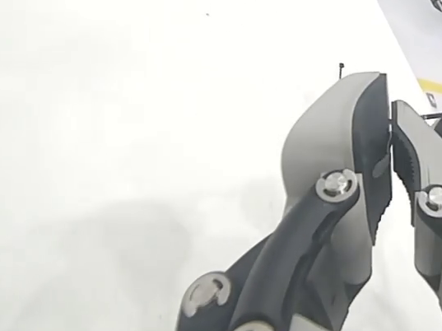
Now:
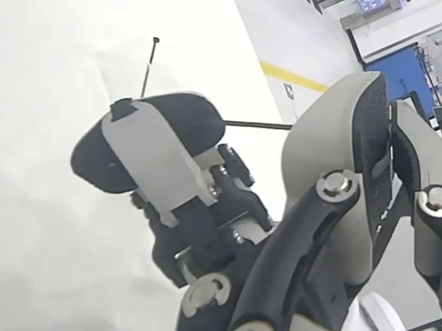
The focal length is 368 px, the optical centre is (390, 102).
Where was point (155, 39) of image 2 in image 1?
[341, 65]
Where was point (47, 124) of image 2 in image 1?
[278, 146]
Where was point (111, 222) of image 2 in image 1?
hidden
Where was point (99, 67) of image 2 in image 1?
[301, 94]
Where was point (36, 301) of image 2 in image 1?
hidden
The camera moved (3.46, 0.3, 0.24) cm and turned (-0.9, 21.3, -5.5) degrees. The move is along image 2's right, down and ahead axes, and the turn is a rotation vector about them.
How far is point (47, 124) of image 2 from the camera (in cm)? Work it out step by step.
In image 1: (278, 146)
Lens distortion: small
Corrected for the turn = (278, 146) rotated by (0.9, -21.3, 5.5) degrees = (96, 128)
Shift in x = 96 - 47 = 49 px
Pixels from centre = 96 - 390 = -294 px
Depth = (focal length · move right - pixels from centre · move ahead) / shift = (368 · 3.46 - (-294) · 0.24) / 49 = (1273.28 - (-70.56)) / 49 = 1343.84 / 49 = 27.4 cm
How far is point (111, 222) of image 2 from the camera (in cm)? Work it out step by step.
In image 1: hidden, so can't triangulate
Depth by eye ≈ 28.4 cm
